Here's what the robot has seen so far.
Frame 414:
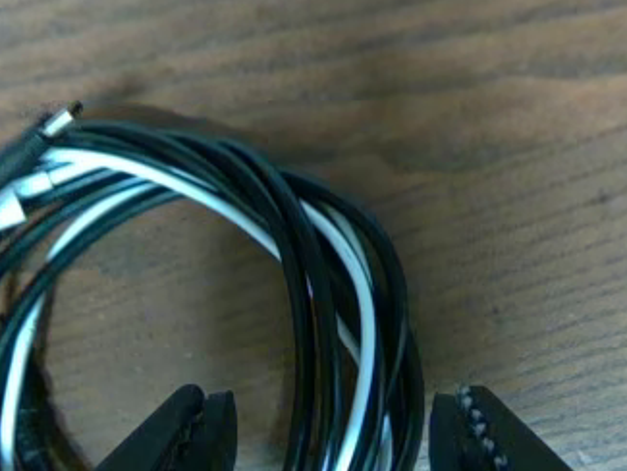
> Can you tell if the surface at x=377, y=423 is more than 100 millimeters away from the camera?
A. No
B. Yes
B
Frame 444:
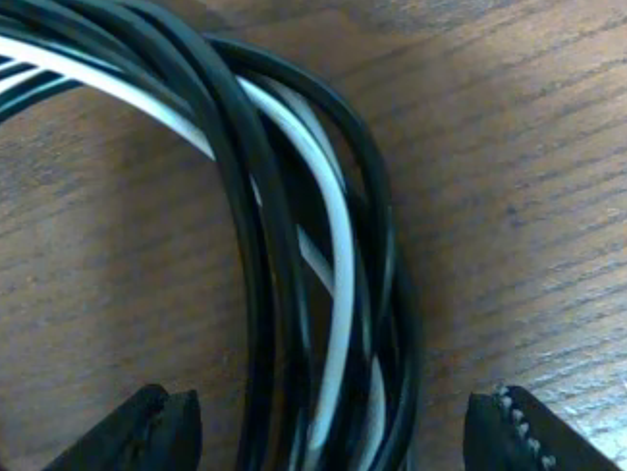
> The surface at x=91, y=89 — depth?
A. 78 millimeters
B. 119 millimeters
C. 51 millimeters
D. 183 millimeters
B
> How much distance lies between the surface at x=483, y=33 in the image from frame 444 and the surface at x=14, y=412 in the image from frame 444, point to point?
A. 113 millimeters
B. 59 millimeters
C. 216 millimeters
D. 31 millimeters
A
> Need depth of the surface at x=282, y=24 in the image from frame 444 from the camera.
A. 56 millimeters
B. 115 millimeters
B
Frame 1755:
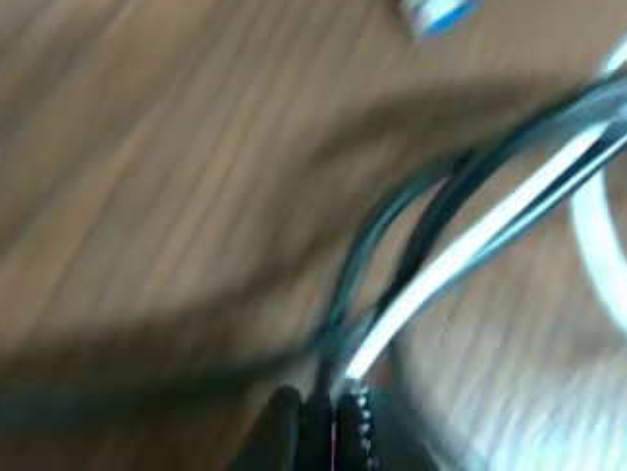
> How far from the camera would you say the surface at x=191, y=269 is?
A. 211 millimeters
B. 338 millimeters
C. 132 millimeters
C
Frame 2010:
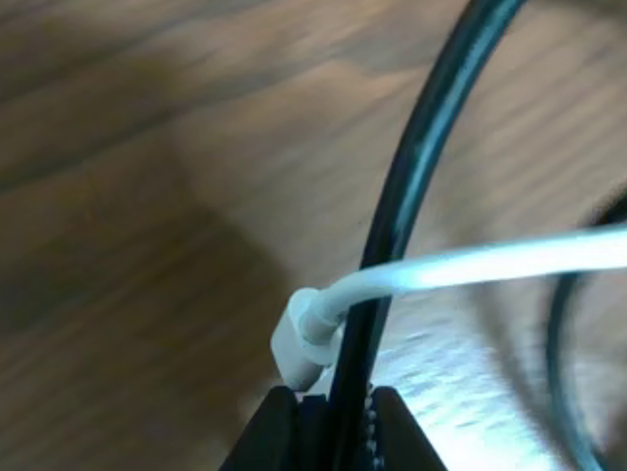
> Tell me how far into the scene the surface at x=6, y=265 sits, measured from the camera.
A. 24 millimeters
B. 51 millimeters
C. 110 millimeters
C
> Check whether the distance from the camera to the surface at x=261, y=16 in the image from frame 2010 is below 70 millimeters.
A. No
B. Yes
A
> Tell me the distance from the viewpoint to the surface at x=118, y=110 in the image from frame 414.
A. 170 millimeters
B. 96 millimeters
A
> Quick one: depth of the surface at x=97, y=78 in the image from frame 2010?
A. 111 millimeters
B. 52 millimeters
A
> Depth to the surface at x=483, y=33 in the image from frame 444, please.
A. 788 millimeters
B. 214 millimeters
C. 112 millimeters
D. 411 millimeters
C
